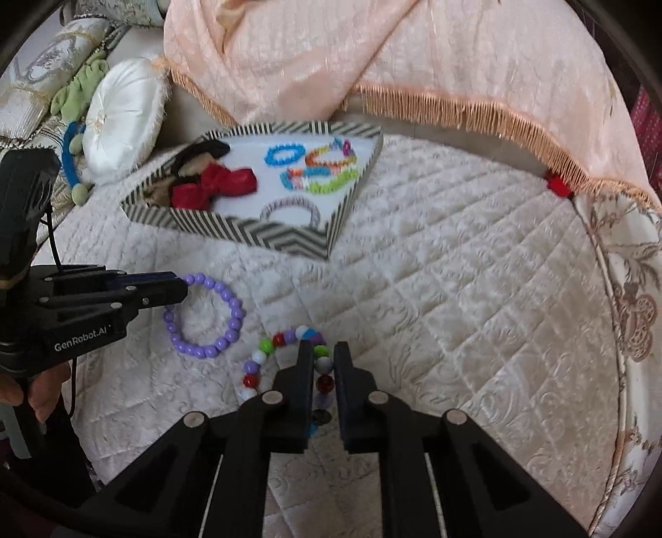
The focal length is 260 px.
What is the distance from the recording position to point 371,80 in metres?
0.290

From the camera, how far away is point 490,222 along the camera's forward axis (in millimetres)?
216

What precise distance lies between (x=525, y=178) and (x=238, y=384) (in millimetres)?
459

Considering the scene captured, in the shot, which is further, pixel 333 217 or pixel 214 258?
pixel 214 258

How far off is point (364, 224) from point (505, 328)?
0.504ft

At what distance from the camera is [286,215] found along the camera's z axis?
0.245 m

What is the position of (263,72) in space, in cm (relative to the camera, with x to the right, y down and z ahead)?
(-10.5, -39.4, 34.4)

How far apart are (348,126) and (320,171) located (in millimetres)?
102

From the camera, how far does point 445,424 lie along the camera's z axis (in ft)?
0.198

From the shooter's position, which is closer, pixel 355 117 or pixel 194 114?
pixel 355 117

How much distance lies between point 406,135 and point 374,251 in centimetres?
28.1

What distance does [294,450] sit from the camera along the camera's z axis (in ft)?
0.211

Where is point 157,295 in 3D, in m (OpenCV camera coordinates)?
(-0.109, 0.008, 0.145)

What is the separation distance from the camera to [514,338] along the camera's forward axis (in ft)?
0.471

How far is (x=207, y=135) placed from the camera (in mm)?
391

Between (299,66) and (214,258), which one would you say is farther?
(299,66)

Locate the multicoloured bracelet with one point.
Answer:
(265, 351)

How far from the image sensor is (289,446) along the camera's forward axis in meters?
0.064
